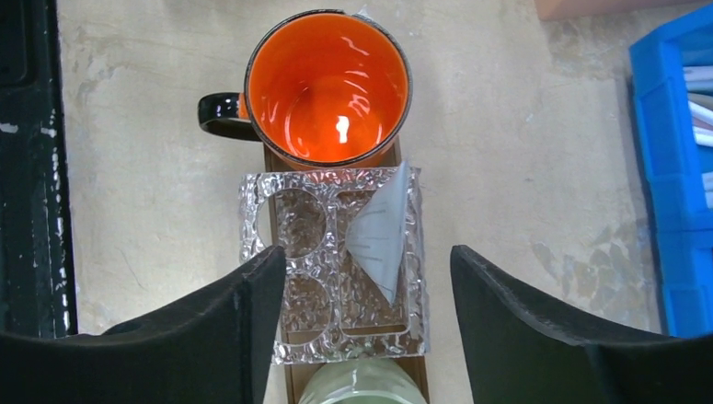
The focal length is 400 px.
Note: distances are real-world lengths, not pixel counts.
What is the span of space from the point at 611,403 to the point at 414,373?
0.25 m

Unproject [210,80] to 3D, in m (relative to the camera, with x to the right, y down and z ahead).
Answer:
(-0.119, -0.099, 0.331)

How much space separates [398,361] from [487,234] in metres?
0.12

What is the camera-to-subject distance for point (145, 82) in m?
0.33

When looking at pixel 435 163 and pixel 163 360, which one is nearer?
pixel 163 360

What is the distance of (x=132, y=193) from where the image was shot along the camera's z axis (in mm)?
319

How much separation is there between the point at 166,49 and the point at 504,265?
328mm

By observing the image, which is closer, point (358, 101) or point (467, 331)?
point (467, 331)

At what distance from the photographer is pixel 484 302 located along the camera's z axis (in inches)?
4.07

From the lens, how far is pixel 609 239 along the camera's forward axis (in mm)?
325

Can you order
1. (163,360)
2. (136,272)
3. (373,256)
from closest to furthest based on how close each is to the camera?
(163,360), (373,256), (136,272)

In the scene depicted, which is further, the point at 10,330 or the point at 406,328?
the point at 10,330

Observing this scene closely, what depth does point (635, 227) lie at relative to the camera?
0.33m

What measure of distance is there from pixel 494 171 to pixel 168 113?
0.27m

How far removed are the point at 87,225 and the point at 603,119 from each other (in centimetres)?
43.2

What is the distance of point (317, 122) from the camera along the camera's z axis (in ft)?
0.96

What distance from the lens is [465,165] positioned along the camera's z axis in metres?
0.33

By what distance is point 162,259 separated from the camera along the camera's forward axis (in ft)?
1.03

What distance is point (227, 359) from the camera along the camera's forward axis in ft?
0.29

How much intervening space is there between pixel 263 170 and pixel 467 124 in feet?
0.56

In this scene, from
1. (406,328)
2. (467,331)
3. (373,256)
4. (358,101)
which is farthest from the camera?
(358,101)

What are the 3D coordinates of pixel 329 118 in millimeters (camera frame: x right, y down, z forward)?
(-19, -61, 293)

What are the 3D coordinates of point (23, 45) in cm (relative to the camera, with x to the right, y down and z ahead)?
(-26.0, -12.2, 32.2)
